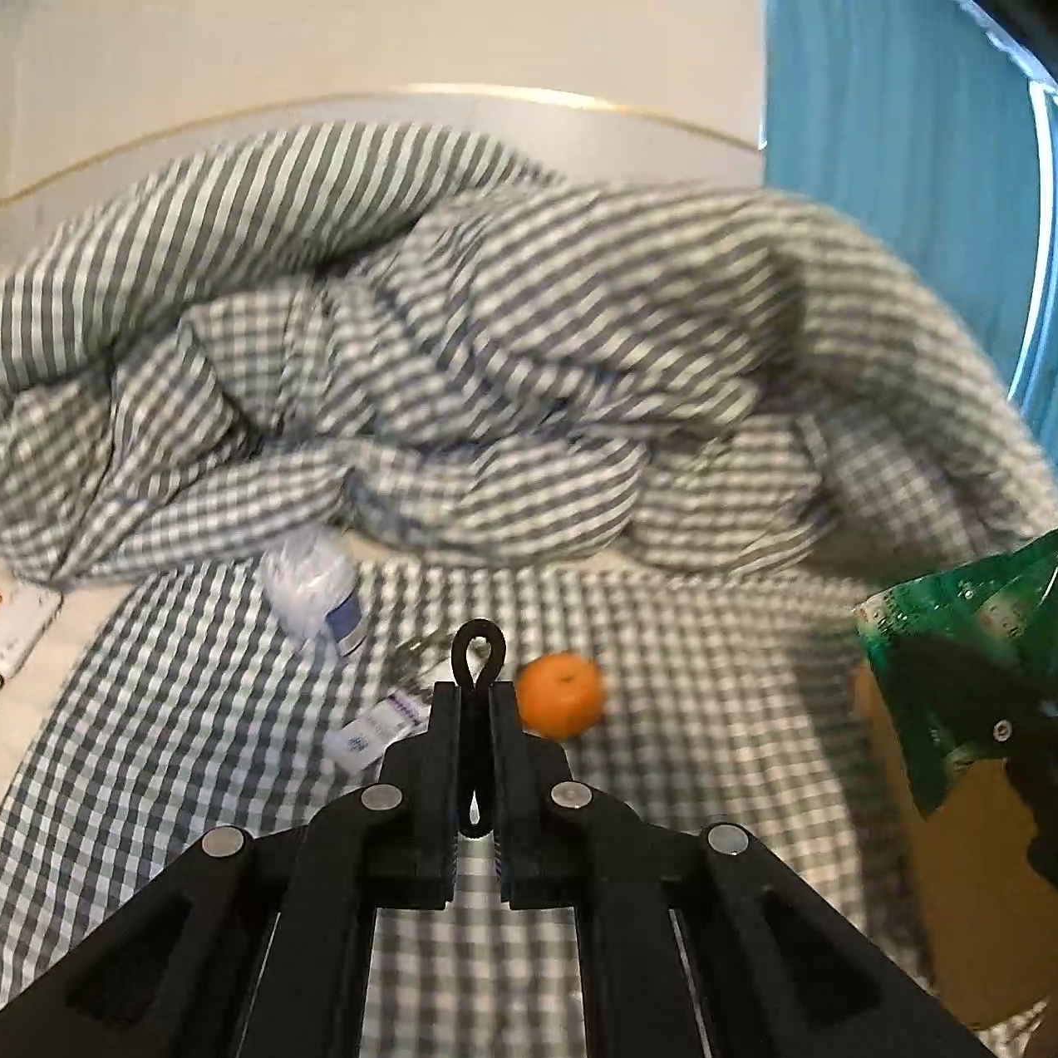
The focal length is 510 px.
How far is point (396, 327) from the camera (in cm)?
37.7
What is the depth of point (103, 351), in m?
0.31
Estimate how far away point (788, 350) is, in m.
0.33
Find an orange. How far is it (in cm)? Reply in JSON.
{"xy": [559, 690], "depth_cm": 30.2}
